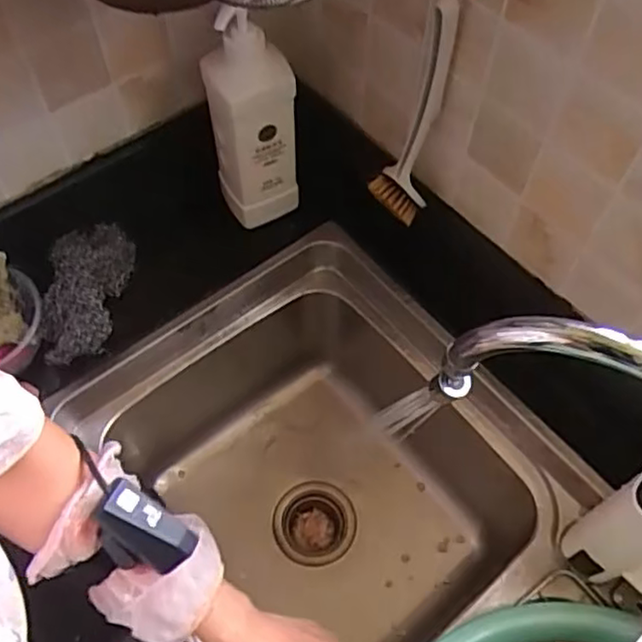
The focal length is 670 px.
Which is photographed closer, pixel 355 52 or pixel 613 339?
pixel 613 339

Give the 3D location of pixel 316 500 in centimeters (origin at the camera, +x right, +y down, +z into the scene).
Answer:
(-0.6, 25.1, 94.0)

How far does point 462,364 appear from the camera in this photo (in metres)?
0.471

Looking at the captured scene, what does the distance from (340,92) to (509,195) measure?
242mm

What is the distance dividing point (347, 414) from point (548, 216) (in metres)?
0.439

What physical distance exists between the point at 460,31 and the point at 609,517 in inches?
17.33

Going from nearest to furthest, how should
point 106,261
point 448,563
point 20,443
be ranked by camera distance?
point 20,443 → point 106,261 → point 448,563

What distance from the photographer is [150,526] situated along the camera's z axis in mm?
454

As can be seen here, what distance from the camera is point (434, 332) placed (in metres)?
0.777

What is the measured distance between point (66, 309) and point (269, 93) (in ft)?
1.036

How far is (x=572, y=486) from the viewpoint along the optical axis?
694 millimetres

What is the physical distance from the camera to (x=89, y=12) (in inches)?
24.62

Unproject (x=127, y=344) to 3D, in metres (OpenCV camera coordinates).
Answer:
(-0.217, 0.027, 0.753)

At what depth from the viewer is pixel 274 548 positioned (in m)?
0.879

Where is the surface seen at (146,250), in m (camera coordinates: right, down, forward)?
(-0.225, -0.091, 0.863)

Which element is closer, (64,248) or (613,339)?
(613,339)

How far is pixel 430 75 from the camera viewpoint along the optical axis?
25.46 inches

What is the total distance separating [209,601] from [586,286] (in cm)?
42.7

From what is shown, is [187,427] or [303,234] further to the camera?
[187,427]

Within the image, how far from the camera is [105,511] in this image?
0.447 m

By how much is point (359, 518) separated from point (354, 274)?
330 millimetres

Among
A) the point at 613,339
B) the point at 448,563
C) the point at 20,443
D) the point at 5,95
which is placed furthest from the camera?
the point at 448,563

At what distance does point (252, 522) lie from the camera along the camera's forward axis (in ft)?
2.939
